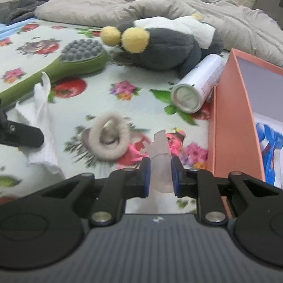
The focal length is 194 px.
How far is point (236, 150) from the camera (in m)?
0.18
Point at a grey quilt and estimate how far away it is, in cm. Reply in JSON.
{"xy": [156, 3], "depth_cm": 55.4}
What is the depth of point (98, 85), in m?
0.36
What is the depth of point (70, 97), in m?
0.32
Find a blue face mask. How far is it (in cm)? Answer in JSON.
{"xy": [269, 141], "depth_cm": 21.8}
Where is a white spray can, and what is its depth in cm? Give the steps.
Position in the image: (198, 84)
Opposite edges: (187, 73), (211, 91)
Size in the image = √((211 - 187)² + (91 - 73)²) = 30 px
Physical size ≈ 5.5 cm
Depth = focal length · physical size / size in the image = 194 · 5.5 / 30 = 35.6 cm
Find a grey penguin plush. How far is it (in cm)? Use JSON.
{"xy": [164, 44], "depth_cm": 34.4}
